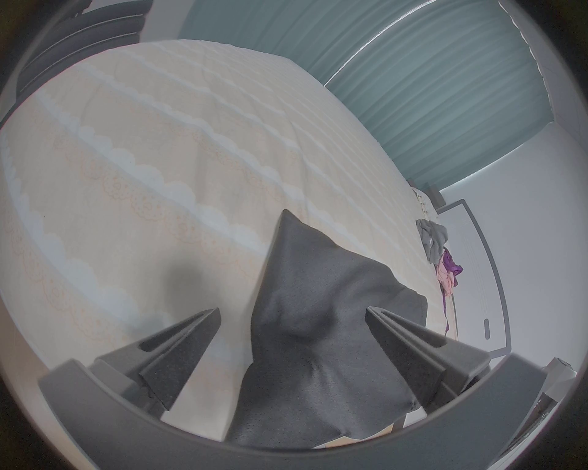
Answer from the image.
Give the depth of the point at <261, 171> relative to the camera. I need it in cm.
It's roughly 15 centimeters from the lens.
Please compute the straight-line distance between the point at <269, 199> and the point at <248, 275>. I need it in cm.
~7 centimeters
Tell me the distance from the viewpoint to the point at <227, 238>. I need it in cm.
The camera is 11 centimeters from the point at <227, 238>.
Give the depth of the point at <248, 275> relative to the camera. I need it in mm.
The camera is 109 millimeters from the point at <248, 275>.
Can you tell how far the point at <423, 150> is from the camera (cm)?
About 121 centimeters.
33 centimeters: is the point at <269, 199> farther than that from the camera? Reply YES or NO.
NO.
